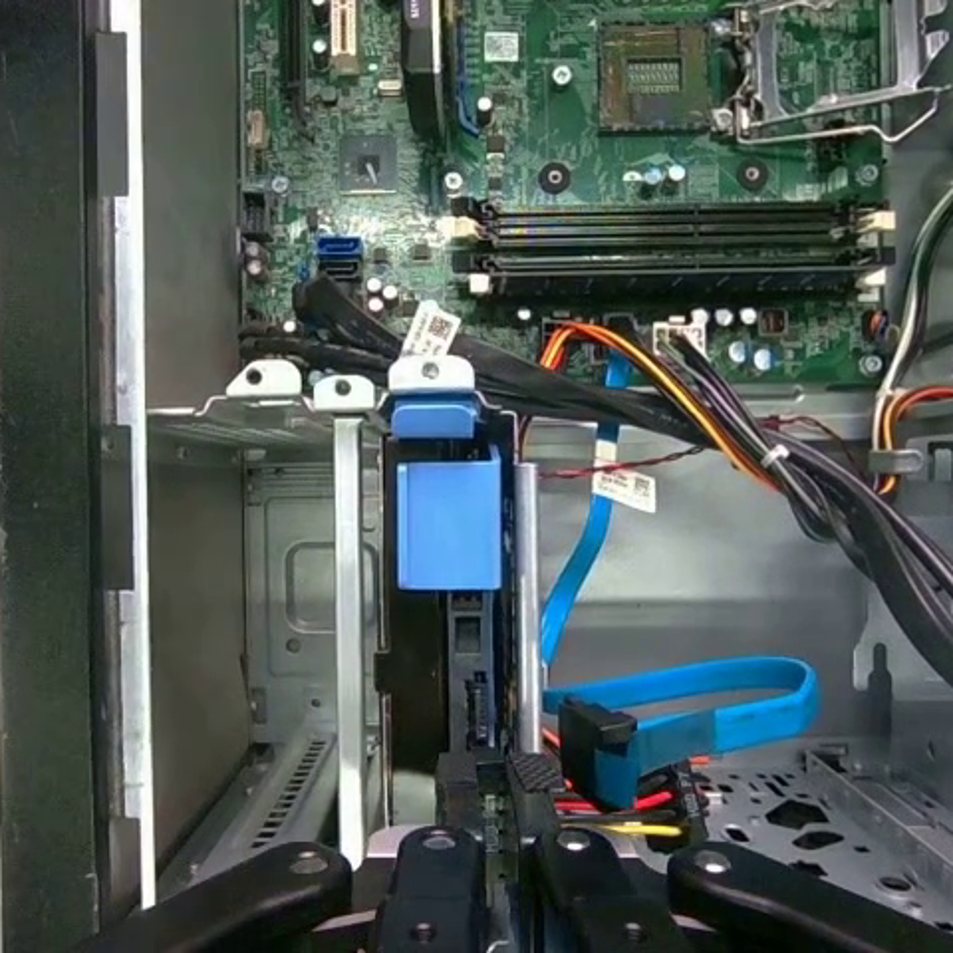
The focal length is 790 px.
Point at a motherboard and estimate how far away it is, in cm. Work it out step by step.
Location: (529, 167)
Edge pixels: (241, 193), (884, 193)
Apparent size = 884 - 241 = 643 px
Physical size ≈ 24.6 cm
Distance from the camera = focal length · physical size / apparent size = 790 · 24.6 / 643 = 30.2 cm
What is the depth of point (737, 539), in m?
0.321
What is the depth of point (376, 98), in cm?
30.5
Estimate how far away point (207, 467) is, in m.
0.268
